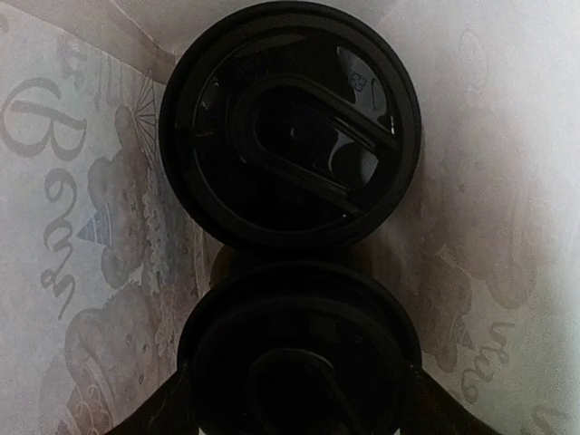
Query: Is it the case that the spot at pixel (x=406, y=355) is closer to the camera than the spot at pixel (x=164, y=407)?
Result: No.
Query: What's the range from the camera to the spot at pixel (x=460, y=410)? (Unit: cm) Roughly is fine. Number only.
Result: 6
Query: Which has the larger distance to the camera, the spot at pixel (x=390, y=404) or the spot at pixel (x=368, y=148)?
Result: spot at pixel (x=368, y=148)
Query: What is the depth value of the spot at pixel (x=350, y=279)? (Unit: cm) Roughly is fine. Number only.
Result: 9
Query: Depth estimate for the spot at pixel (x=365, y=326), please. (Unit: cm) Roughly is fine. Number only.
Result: 8
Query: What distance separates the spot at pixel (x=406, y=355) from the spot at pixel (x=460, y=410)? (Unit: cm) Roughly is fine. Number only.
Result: 3
